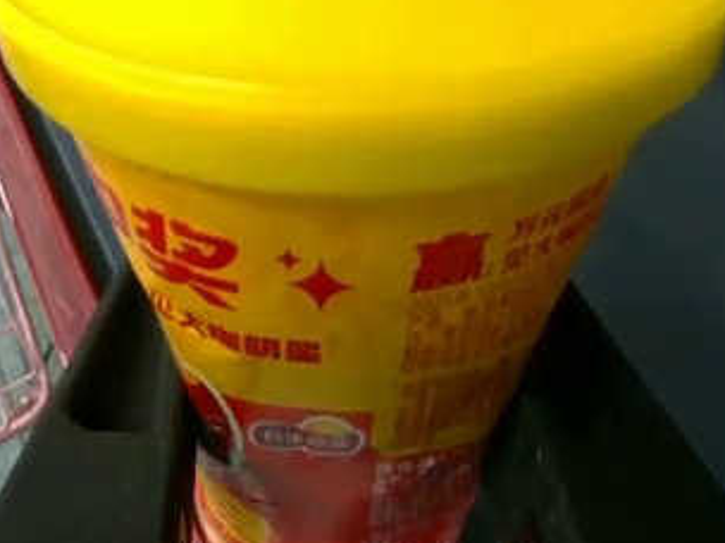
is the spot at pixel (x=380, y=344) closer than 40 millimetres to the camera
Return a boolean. false
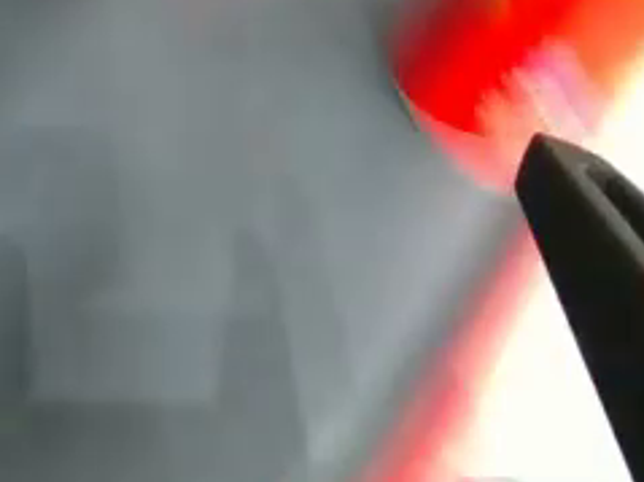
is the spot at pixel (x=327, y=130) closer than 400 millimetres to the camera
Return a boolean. true
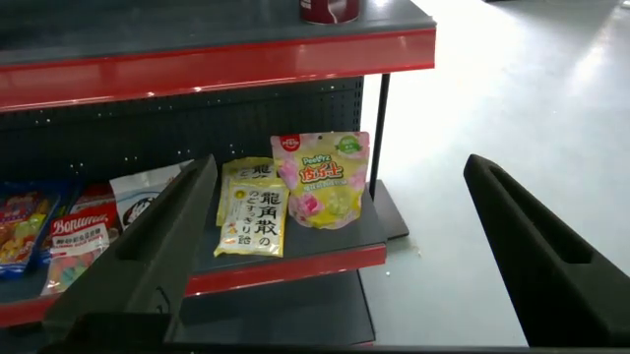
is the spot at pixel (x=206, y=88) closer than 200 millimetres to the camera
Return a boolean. false
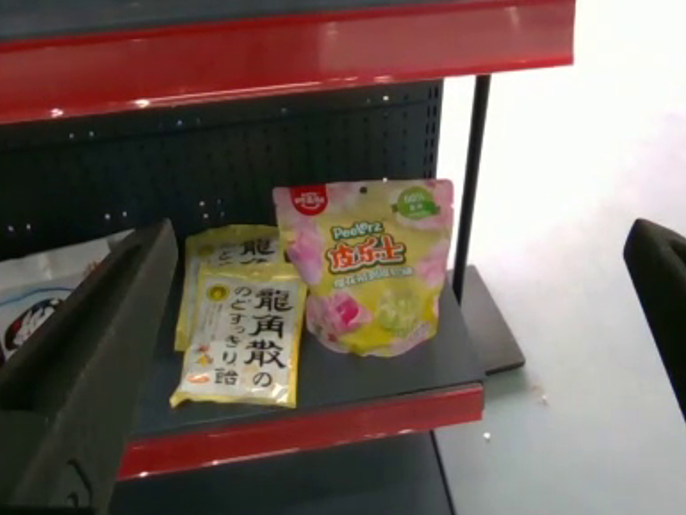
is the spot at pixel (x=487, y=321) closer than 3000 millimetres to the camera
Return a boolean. true
